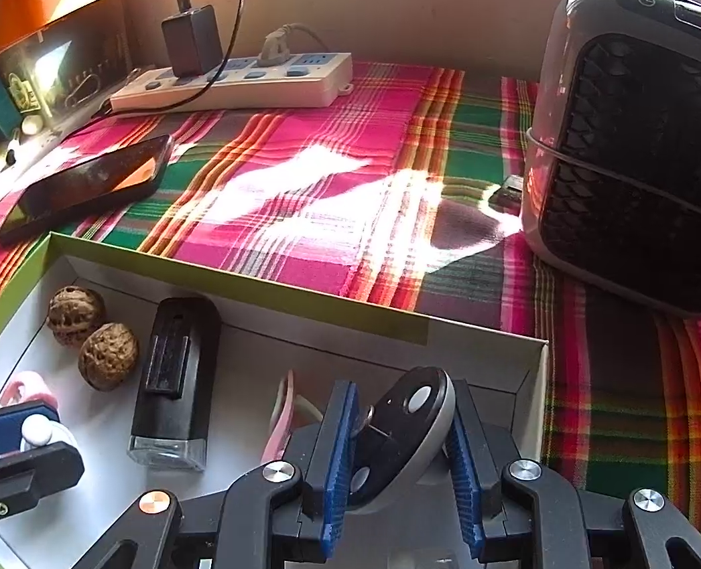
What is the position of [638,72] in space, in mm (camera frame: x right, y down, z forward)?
(91, -70, 97)

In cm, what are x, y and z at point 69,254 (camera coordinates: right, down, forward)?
(-15.2, -1.6, 18.4)

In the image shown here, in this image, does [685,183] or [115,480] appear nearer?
[685,183]

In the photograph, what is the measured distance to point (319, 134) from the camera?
0.909ft

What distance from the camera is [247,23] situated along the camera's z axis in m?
0.425

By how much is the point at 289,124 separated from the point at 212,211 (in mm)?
106

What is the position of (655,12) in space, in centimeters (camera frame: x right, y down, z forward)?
(9.4, -8.9, 8.3)

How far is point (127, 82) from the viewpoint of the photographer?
0.476 meters

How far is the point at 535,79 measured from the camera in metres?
0.359

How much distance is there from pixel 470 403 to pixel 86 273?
0.198m

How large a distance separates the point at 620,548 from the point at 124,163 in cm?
33.8

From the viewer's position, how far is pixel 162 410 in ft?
0.410

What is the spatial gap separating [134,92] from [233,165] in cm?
20.8

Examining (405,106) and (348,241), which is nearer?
(348,241)

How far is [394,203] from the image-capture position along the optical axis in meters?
0.219

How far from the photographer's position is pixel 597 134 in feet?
0.391

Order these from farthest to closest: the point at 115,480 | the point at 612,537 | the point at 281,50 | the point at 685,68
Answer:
the point at 281,50 > the point at 115,480 > the point at 685,68 > the point at 612,537

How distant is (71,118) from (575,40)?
0.557 meters

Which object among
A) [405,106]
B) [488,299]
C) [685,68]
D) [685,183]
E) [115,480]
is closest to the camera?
[685,68]

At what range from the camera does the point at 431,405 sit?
9.5 cm

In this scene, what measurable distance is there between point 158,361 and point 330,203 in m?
0.126

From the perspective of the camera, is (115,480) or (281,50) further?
(281,50)

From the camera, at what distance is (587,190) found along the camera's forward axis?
5.28 inches
